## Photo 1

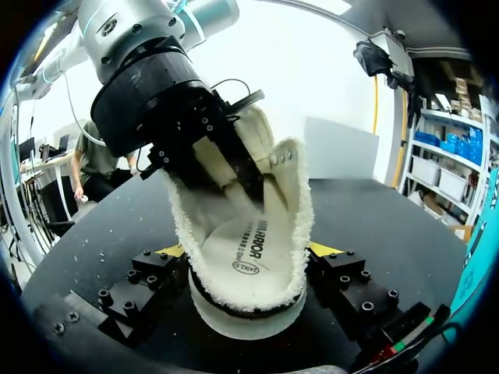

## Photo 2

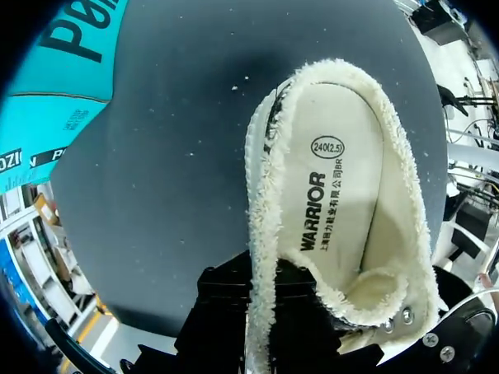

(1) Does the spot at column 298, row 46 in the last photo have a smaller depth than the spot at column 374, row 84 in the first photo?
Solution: yes
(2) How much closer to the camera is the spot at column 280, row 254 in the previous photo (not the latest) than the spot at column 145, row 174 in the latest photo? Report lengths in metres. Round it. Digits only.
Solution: 0.04
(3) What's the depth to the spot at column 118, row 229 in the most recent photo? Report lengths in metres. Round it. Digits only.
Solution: 0.16
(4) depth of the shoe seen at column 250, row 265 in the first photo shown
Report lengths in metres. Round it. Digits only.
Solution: 0.10
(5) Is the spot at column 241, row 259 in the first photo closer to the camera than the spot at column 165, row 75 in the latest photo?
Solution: yes
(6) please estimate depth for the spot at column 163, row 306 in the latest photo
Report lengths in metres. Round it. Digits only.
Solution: 0.19
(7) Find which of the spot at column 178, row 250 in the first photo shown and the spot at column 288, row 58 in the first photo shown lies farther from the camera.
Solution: spot at column 288, row 58 in the first photo shown
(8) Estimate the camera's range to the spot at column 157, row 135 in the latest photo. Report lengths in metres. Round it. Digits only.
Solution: 0.13
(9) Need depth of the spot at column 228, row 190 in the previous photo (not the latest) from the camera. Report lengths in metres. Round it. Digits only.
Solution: 0.15
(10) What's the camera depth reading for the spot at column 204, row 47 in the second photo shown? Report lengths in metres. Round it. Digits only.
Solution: 0.11
